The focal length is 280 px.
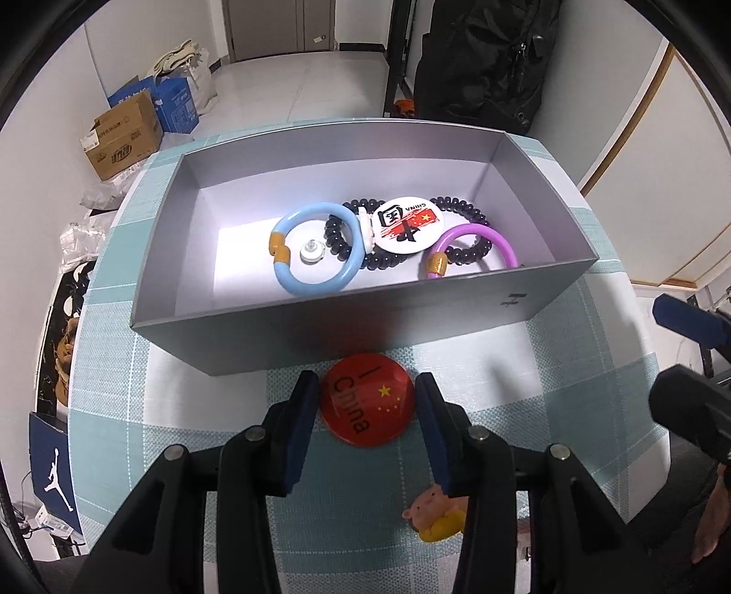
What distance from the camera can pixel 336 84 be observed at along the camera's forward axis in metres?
1.122

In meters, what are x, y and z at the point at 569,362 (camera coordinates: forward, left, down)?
(0.135, -0.123, 0.031)

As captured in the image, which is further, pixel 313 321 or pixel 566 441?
pixel 566 441

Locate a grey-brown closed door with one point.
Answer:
[278,27]

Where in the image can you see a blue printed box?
(176, 100)

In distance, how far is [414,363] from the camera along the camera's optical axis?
0.432ft

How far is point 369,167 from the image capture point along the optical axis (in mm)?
144

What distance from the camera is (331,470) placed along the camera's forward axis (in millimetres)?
109

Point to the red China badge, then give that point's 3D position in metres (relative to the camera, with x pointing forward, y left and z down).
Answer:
[366, 399], at (0.112, -0.001, 0.036)

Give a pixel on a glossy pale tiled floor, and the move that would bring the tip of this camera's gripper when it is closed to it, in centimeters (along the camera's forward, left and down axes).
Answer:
(297,92), offset (93.8, 33.8, -113.9)

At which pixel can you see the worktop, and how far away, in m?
(525, 379), 0.130 m

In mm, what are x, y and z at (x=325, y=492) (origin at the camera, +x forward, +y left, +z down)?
(104, 17, 79)

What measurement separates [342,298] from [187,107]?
4.470ft

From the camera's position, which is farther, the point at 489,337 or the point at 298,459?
the point at 489,337

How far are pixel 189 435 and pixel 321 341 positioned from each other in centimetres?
8.4

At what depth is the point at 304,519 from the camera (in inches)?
3.83

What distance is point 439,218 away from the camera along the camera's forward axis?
14.5 centimetres

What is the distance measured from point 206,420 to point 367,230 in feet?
0.415

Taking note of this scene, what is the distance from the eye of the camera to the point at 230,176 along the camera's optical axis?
12.6 centimetres

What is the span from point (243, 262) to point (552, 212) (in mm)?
169

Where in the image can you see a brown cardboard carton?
[123, 136]

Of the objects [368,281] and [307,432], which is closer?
[307,432]

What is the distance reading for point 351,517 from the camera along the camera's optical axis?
9.9 centimetres
